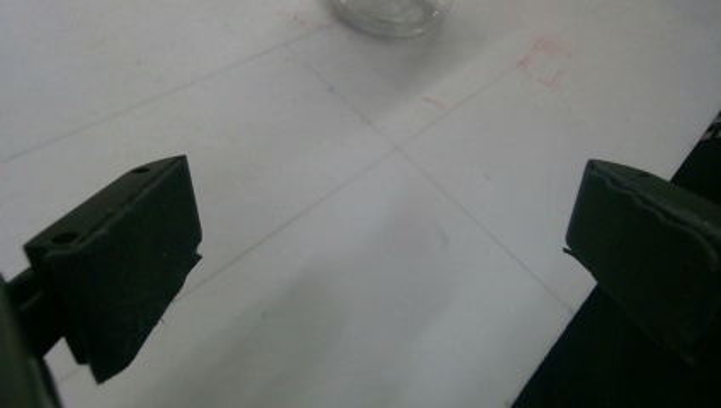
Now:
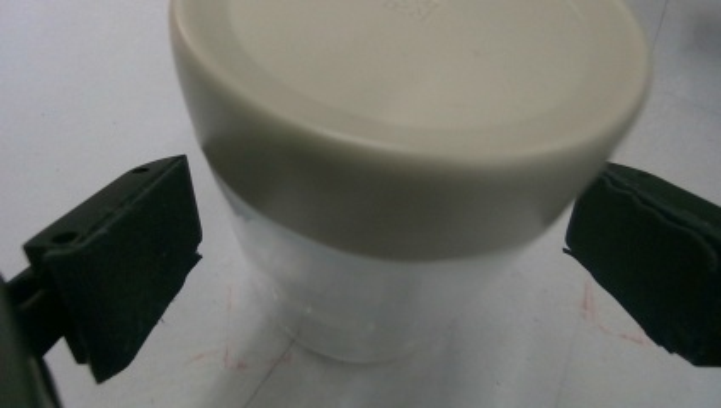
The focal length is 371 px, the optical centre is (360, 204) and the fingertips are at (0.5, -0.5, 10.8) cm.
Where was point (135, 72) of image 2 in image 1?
out of view
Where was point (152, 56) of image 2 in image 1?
out of view
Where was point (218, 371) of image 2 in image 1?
[289, 20]
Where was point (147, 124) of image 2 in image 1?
out of view
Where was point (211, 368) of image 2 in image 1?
[286, 19]
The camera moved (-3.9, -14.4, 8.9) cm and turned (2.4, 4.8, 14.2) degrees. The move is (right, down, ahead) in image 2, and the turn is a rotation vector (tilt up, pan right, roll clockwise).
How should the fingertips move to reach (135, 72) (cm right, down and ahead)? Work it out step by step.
In image 1: out of view, so can't triangulate
Estimated depth ≈ 21.0 cm
Right of the camera ≈ -12.9 cm
Down from the camera ≈ -7.6 cm
Offset = (right, down, depth) - fingertips = (-12.9, -7.6, 21.0) - (0.5, -0.5, 10.8) = (-13.4, -7.1, 10.2) cm
Would the fingertips close on that exact spot? no
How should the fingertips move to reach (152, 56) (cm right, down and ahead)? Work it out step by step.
In image 1: out of view, so can't triangulate
Estimated depth ≈ 21.8 cm
Right of the camera ≈ -12.4 cm
Down from the camera ≈ -8.8 cm
Offset = (right, down, depth) - fingertips = (-12.4, -8.8, 21.8) - (0.5, -0.5, 10.8) = (-12.9, -8.3, 11.0) cm
Would the fingertips close on that exact spot? no
